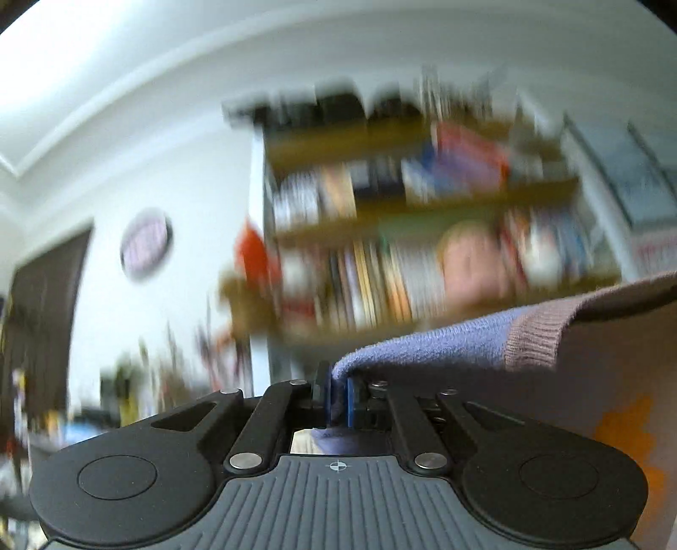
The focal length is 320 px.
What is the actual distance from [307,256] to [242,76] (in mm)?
1324

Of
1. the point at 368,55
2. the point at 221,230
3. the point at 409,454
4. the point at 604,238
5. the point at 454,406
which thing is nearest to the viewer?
the point at 409,454

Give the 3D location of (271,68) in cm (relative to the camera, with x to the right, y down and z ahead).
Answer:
(-37.3, -122.5, 139.2)

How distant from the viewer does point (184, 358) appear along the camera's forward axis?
2.772ft

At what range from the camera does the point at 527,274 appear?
663 mm

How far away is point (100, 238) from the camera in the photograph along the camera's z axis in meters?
1.392

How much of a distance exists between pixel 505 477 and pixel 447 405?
35mm

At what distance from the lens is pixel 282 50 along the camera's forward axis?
132.1 centimetres

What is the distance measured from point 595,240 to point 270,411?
1.003m

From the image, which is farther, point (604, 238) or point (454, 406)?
point (604, 238)

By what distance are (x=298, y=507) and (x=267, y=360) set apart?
62.0 centimetres

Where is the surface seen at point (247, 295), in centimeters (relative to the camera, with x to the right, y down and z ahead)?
(-19.4, 0.8, 65.3)

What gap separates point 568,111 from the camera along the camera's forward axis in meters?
1.134

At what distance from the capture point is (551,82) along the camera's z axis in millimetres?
1246

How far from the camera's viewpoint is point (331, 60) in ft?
4.535

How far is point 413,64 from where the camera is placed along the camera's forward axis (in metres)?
1.394

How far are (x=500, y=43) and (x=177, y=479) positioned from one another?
84.49 inches

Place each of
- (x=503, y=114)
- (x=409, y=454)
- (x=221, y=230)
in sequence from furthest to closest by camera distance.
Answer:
(x=221, y=230) > (x=503, y=114) > (x=409, y=454)

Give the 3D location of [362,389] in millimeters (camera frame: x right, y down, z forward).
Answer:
(8, 35, 110)

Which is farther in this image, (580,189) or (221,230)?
(221,230)

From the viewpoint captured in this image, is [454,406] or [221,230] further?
[221,230]

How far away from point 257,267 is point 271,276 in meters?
0.041

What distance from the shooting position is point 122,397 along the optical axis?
943 millimetres
